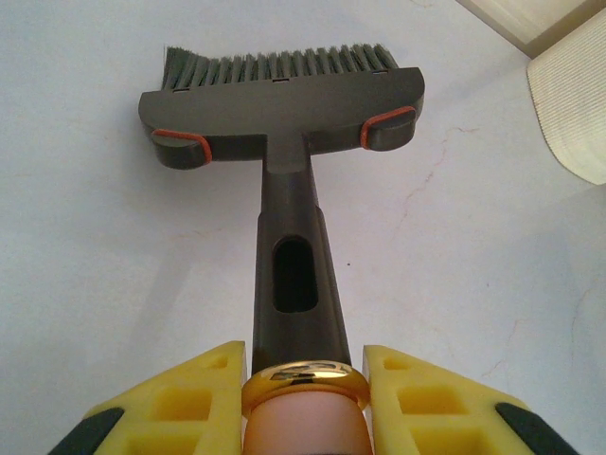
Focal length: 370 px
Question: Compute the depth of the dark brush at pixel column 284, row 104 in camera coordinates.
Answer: 0.181 m

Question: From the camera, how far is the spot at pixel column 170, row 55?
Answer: 0.224 m

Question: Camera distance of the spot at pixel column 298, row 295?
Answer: 0.100 m

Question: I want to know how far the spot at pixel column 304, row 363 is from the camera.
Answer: 0.081 m

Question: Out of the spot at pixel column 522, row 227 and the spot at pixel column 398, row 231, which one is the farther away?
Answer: the spot at pixel column 522, row 227

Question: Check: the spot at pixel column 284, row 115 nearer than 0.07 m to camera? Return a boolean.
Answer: false

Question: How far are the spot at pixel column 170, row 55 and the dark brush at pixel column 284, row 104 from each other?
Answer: 0.094 m

